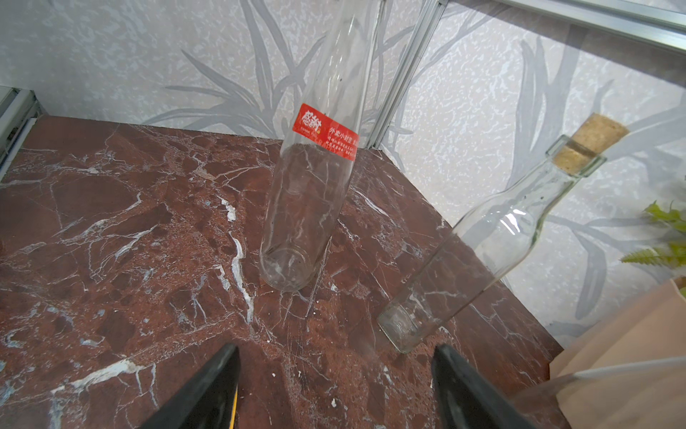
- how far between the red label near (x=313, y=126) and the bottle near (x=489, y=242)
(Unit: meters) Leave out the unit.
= 0.169
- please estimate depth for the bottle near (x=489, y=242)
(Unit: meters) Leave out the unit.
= 0.201
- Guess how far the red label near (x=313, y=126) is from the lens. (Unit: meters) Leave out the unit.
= 0.180
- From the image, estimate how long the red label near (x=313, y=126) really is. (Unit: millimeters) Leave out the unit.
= 51
